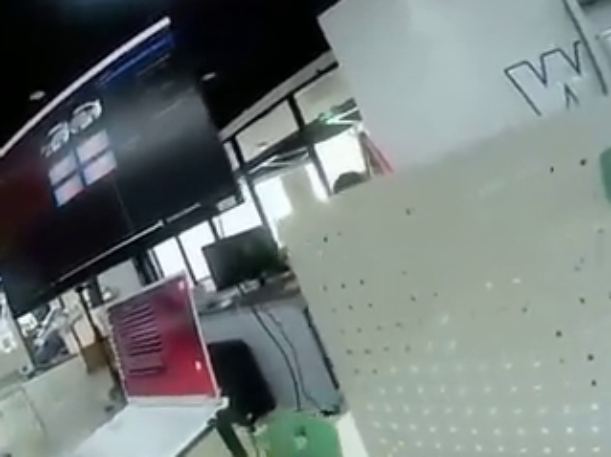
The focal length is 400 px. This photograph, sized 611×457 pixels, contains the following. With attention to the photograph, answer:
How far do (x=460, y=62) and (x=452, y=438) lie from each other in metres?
2.673

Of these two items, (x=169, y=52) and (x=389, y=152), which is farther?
(x=389, y=152)

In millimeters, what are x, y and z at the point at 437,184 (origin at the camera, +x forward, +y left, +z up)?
(322, -109, 38)

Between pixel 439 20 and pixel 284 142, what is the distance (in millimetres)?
2365

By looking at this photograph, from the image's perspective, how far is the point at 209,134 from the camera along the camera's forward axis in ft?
1.958

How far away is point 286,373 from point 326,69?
2818 mm

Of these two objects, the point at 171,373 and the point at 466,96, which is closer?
the point at 171,373

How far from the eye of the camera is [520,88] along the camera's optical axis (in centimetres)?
231.2

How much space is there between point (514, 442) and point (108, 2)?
2.666m

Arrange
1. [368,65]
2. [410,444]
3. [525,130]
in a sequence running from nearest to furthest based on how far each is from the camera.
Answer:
[525,130] → [410,444] → [368,65]

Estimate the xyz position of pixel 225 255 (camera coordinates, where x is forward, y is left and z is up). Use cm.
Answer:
(288.6, 57.9, -18.9)

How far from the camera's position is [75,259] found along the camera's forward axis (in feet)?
2.191

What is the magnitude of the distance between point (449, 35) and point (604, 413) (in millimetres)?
2796

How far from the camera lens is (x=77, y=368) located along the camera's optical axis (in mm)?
3722

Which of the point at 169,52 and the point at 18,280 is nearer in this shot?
the point at 169,52

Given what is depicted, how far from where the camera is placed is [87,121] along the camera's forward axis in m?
0.637

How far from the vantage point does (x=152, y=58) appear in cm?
60.6

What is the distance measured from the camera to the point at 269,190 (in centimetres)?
477.6

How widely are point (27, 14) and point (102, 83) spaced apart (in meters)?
1.860

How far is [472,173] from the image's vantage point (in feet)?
0.982

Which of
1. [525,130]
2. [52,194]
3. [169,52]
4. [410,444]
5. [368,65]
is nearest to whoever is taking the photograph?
[525,130]

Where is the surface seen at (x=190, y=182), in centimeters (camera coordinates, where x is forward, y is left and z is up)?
(61.0, 17.7, 7.4)

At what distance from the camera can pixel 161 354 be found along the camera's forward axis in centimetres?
74.1
